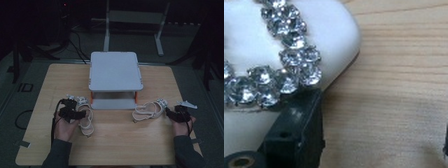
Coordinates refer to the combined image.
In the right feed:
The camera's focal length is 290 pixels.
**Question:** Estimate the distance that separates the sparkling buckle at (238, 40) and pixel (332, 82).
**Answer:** 1.9 inches

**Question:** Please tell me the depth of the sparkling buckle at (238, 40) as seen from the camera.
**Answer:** 4.1 inches

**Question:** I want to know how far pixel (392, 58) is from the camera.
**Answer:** 5.6 inches

